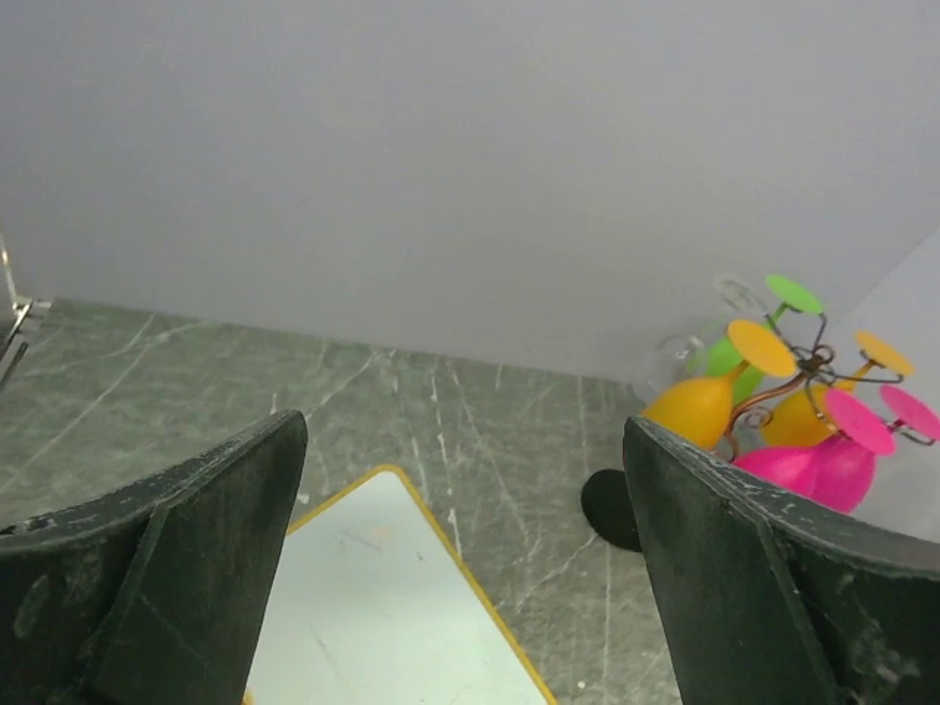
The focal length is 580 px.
Taken left-right from the claw, the whiteboard at (x=376, y=617) is located 81 millimetres to the left.
Depth-wise, along the approach, the whiteboard at (x=376, y=617) lies in front of the fingers by 63 millimetres.
